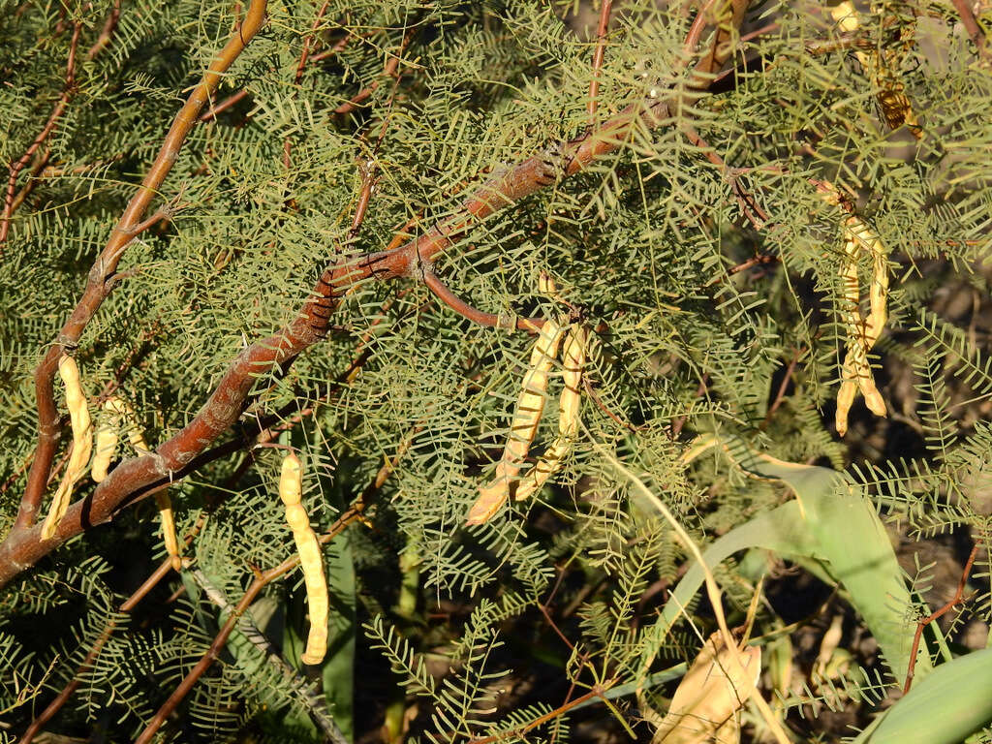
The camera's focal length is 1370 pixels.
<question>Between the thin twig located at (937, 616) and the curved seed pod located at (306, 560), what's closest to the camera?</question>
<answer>The curved seed pod is closer to the camera.</answer>
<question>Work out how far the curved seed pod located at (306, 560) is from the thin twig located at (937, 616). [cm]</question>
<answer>Just about 38 centimetres.</answer>
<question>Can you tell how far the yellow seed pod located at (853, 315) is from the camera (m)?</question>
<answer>It's 0.63 metres away.</answer>
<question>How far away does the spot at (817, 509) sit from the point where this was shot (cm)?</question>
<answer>91 centimetres or so.</answer>
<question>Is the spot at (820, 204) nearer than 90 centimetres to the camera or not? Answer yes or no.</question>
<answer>yes</answer>
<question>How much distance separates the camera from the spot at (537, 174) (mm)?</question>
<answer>Its depth is about 600 millimetres.</answer>
